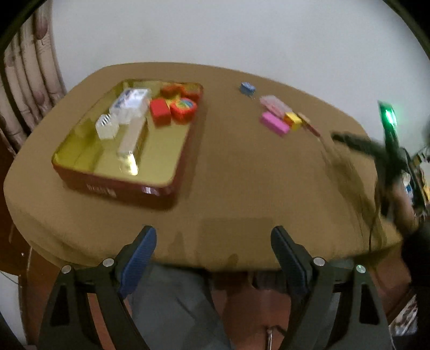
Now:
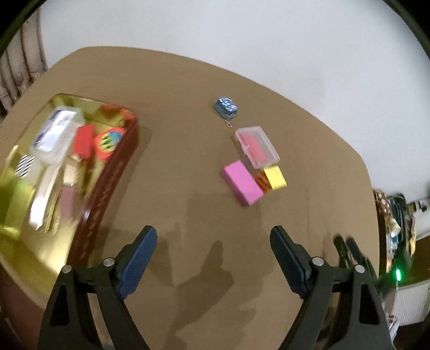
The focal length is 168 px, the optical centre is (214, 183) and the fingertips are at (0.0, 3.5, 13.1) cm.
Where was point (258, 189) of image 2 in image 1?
[286, 125]
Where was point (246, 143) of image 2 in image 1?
[269, 103]
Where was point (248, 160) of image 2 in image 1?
[273, 114]
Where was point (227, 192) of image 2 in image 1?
[267, 130]
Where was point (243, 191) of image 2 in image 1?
[277, 125]
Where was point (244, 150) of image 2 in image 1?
[268, 108]
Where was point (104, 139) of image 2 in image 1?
[179, 103]
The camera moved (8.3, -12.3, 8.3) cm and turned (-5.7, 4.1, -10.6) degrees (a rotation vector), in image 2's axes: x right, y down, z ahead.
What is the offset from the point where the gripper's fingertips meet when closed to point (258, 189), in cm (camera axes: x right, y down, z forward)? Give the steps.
Same point in image 1: (286, 125)
Lens distortion: too large to triangulate
Depth: about 20.2 cm
Right of the camera: about 5.5 cm
Down from the camera: about 0.8 cm
From the fingertips = (right, down, depth) - fingertips = (5.5, 0.8, 20.2) - (0.0, 3.5, 13.1) = (5.5, -2.7, 7.1) cm
Between the fingers? no
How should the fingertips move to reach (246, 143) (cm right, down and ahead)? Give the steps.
Same point in image 1: (269, 103)
Lens distortion: too large to triangulate
Depth: about 22.5 cm
Right of the camera: about 4.4 cm
Down from the camera: about -5.5 cm
From the fingertips = (right, down, depth) - fingertips = (4.4, -5.5, 22.5) - (0.0, 3.5, 13.1) = (4.4, -9.0, 9.4) cm
Between the fingers? no
